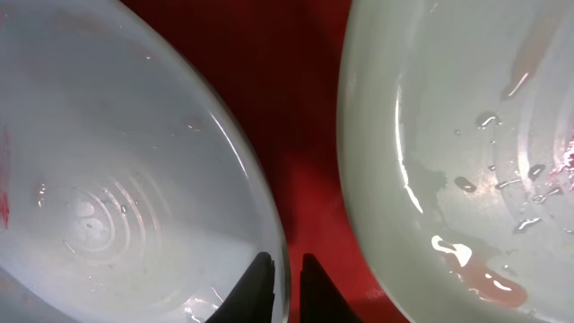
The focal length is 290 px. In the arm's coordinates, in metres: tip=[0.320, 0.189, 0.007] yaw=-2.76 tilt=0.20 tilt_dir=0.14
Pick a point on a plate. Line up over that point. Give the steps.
Plate: pixel (140, 223)
Going straight down, the gripper lands at: (291, 241)
Offset right in the image ≈ -0.063 m
Offset up in the image ≈ -0.002 m
Image right, in the arm's axes = (cos(yaw), sin(yaw)) = (cos(-2.76), sin(-2.76)) = (-0.928, -0.372)
Image up, in the arm's axes = (-sin(yaw), cos(yaw)) = (0.372, -0.928)
Move = offset right × image right + offset up × image up = -0.063 × (-0.928, -0.372) + (-0.002) × (0.372, -0.928) = (0.058, 0.025) m
Target = tip + move = (0.320, 0.189) + (0.058, 0.025) = (0.378, 0.214) m
Distance to move = √(0.058² + 0.025²) = 0.063 m
Lined up before the move (within 0.02 m)? 0.063 ≥ 0.02, so no
